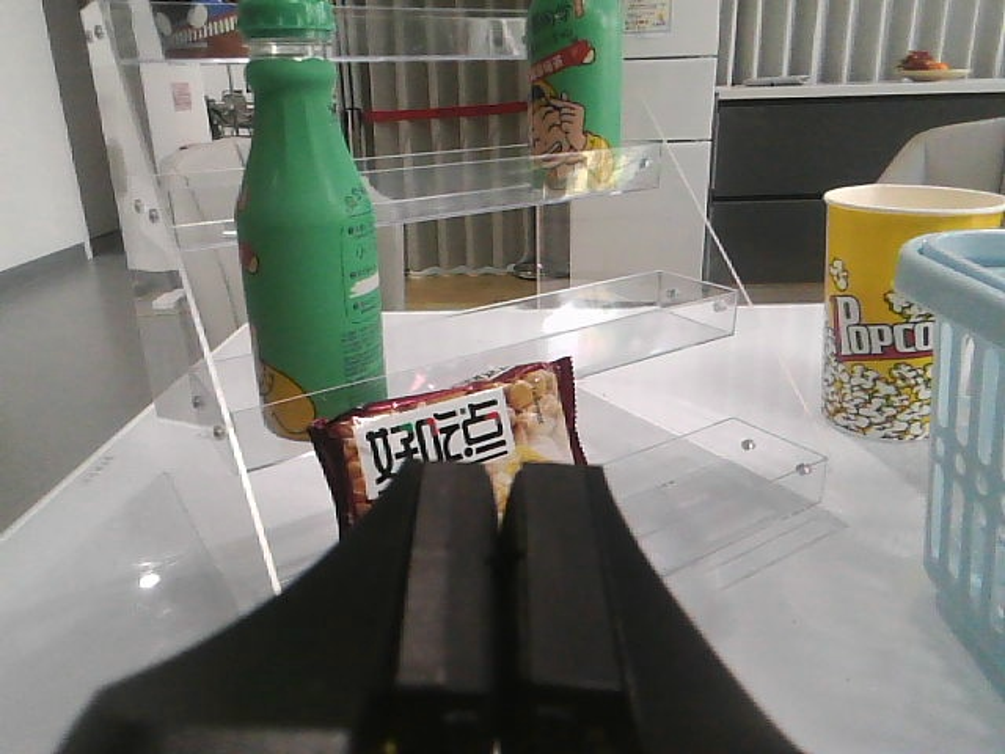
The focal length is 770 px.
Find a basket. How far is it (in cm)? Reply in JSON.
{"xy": [950, 274], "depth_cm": 32.4}
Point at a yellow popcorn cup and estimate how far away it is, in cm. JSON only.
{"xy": [877, 333], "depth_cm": 55.6}
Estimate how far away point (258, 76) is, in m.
0.340
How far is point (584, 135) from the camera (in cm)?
51.8
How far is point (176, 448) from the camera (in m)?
0.604
